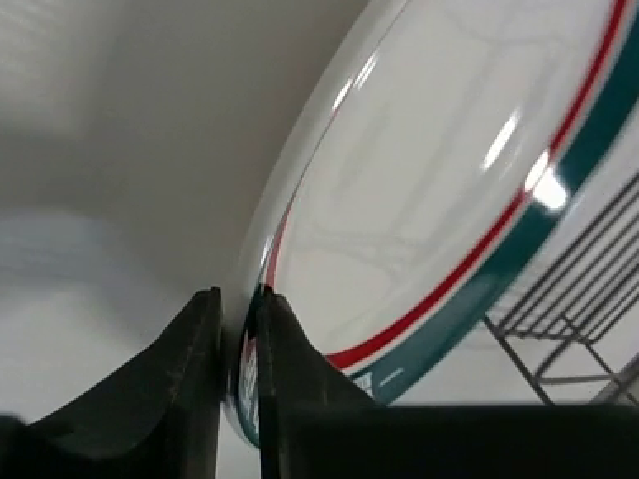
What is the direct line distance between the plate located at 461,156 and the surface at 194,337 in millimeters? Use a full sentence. The distance of the plate located at 461,156 from the surface at 194,337 is about 122mm.
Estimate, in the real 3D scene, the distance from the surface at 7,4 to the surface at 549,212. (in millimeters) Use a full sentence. The 3D distance between the surface at 7,4 and the surface at 549,212 comes to 201mm.
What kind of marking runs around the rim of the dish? Colored bands run around the rim, including a red one and a dark green-teal one.
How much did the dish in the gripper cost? The photo can't tell us what the dish cost.
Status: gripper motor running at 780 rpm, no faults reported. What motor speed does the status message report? 780 rpm
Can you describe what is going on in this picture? Two dark gripper fingers are pinching the edge of a shiny white plate with red and green-teal bands, which is tilted on its side. A metal wire rack is visible on the right, and the background is a pale surface.
